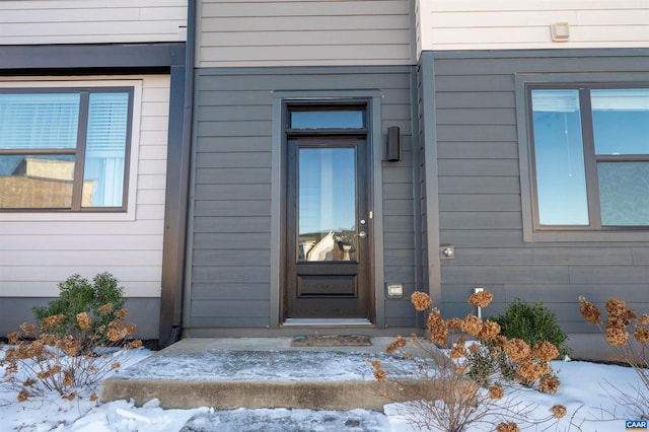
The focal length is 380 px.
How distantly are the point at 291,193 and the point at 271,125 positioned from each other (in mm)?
650

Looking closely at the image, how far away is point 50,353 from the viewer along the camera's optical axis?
224cm

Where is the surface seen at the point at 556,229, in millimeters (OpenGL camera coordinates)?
(1897, -112, -3098)

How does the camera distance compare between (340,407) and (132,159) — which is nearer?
(340,407)

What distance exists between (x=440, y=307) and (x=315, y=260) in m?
1.16

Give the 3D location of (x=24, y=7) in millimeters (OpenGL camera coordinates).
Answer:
(-2933, 2040, -3703)

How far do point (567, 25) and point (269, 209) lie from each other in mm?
3033

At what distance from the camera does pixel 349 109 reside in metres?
3.62

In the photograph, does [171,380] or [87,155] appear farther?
[87,155]

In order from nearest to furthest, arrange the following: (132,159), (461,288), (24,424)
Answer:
(24,424), (461,288), (132,159)

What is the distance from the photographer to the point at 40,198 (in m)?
3.63

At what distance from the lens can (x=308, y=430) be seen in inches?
72.6

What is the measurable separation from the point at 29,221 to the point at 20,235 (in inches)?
6.0

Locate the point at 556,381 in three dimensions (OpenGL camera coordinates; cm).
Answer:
(108, -77, -177)

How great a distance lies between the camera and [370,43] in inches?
139

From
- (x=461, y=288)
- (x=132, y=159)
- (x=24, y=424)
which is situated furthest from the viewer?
(x=132, y=159)

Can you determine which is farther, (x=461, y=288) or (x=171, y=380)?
(x=461, y=288)

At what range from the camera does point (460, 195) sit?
315 centimetres

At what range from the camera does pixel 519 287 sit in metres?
3.04

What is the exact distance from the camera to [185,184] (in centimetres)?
336

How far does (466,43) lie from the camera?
3305 millimetres

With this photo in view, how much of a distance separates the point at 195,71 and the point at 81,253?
1.99m

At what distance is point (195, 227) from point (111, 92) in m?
1.66
